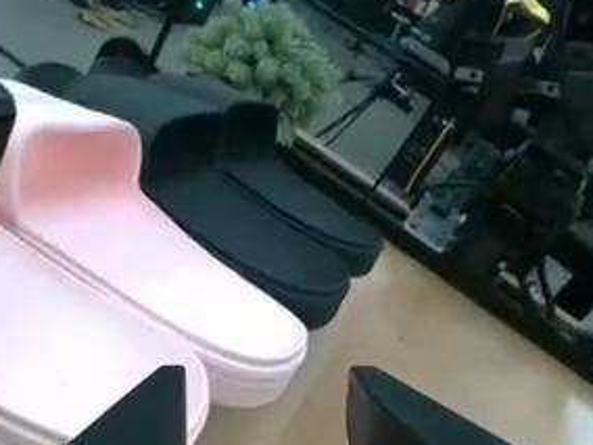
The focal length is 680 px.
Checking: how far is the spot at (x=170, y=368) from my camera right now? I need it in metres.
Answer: 0.10 m
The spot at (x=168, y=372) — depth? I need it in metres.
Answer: 0.10 m
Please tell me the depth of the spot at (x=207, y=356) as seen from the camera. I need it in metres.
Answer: 0.25 m
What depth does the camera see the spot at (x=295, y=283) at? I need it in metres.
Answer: 0.34 m
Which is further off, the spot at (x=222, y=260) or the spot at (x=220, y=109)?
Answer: the spot at (x=220, y=109)
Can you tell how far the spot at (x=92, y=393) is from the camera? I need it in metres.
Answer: 0.20 m
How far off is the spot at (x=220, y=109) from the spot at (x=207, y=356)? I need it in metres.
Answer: 0.20 m
